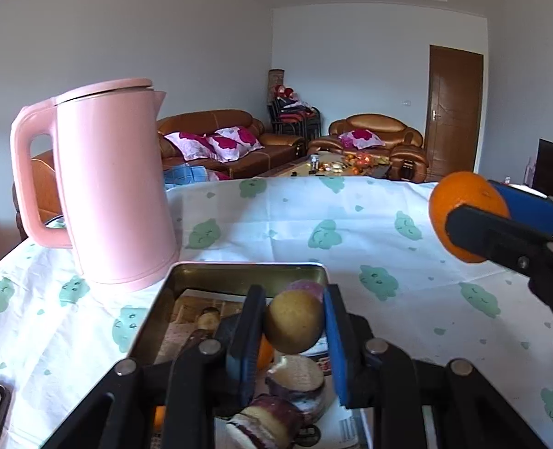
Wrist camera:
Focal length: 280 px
Q: Compare the depth of the spot at [196, 168] and the spot at [275, 51]; which is closer to the camera? Tell me briefly.
A: The nearer one is the spot at [196, 168].
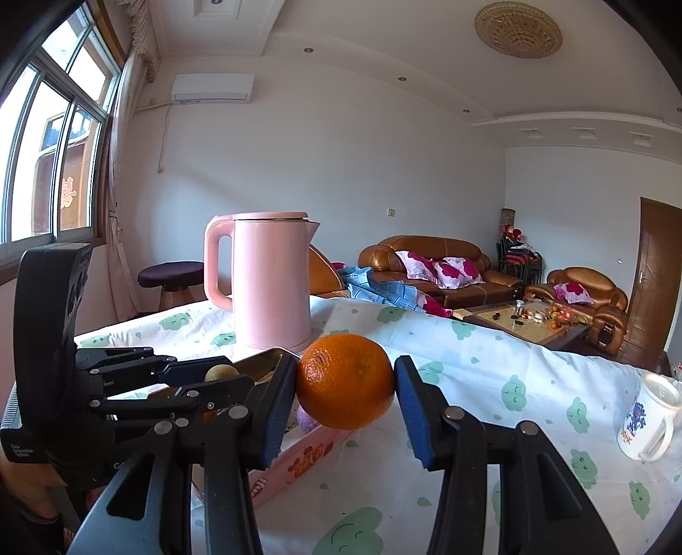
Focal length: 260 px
Q: Compare the depth of the spot at [310, 106] and the spot at [425, 487]; which is closer to the camera? Tell me briefly.
A: The nearer one is the spot at [425, 487].
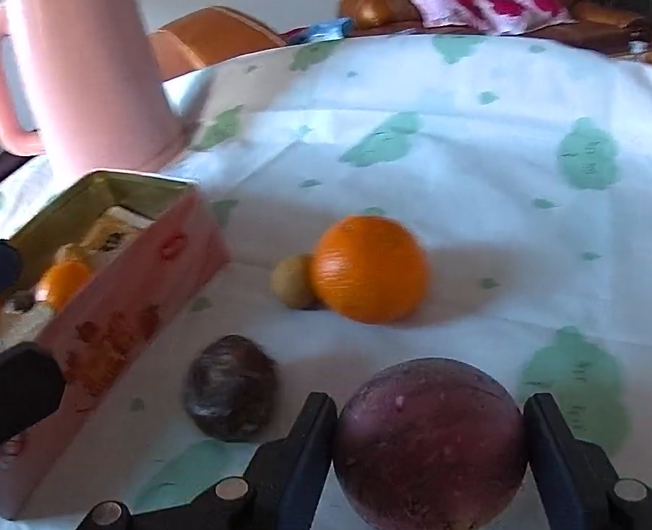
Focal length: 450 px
Q: Compare the depth of the spot at [358, 116] and the spot at [133, 267]; which is closer to the camera? Tell me briefly.
A: The nearer one is the spot at [133, 267].
